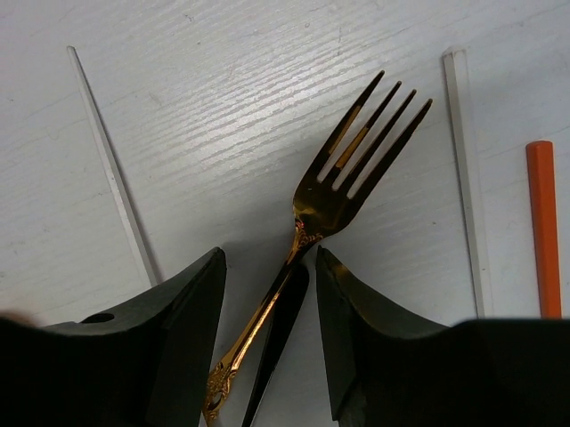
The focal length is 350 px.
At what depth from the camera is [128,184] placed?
0.485ft

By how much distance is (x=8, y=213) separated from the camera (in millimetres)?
154

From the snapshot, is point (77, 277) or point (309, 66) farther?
point (77, 277)

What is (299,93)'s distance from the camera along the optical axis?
13.6 cm

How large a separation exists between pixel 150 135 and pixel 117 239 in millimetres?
49

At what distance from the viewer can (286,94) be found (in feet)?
0.448

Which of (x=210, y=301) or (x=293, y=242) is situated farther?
(x=293, y=242)

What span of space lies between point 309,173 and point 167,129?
61 millimetres

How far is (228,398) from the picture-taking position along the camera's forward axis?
167mm

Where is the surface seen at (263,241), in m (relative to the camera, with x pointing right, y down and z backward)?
(-0.009, 0.010, -0.150)

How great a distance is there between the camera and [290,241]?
149 mm

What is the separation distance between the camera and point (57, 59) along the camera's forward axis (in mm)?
139

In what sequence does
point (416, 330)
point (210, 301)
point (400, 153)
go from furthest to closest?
point (400, 153), point (210, 301), point (416, 330)

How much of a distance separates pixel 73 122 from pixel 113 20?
0.044 m

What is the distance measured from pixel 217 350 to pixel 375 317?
0.106 m

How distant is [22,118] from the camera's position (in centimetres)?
14.5

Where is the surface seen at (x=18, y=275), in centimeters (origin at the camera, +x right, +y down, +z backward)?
(-12.4, 2.6, -16.0)

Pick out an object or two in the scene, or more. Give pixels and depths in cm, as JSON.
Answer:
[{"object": "gold fork", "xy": [343, 191], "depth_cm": 14.3}, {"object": "red chopstick", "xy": [541, 222], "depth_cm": 13.9}, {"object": "black handle", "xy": [283, 320], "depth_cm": 15.5}]
